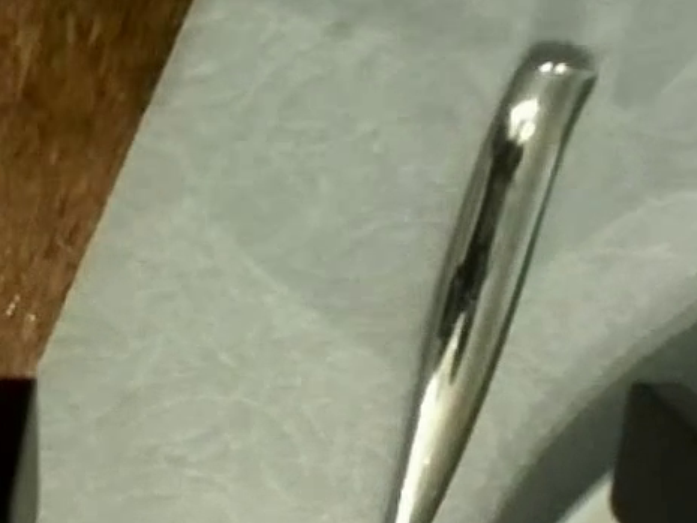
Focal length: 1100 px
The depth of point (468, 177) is twenty-four centimetres.
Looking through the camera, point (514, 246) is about twenty-four centimetres away.
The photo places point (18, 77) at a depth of twenty-one centimetres.
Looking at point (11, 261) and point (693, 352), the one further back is point (693, 352).
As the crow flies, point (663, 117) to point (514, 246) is four centimetres.
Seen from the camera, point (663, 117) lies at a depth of twenty-four centimetres.
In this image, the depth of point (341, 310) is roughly twenty-four centimetres.
